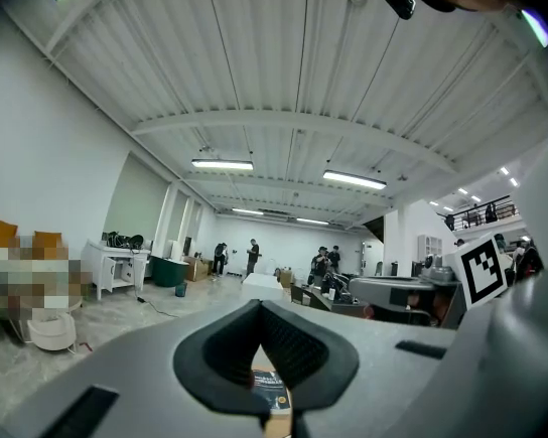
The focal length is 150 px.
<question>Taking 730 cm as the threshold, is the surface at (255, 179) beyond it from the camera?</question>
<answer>no</answer>
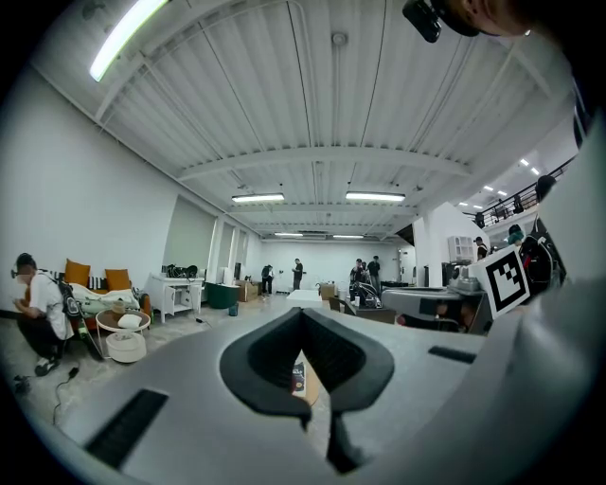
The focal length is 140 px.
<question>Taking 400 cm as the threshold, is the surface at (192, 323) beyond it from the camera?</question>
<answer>no</answer>
